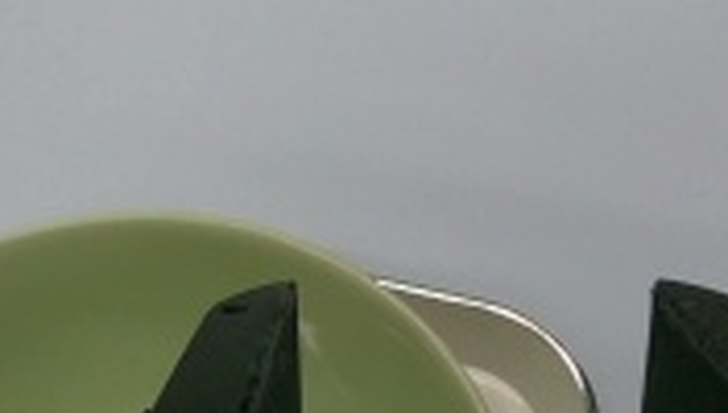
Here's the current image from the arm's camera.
the spot at 523,410 or the spot at 519,154 nearer to camera
It's the spot at 523,410.
Please tell me the depth of the spot at 159,2 as seen from the camera. Roughly is fine.
I'd say 306 mm.
Need depth of the spot at 701,382 from the camera. Roughly is fine.
About 81 mm.
i need the depth for the spot at 593,101
Roughly is fine.
About 280 mm.
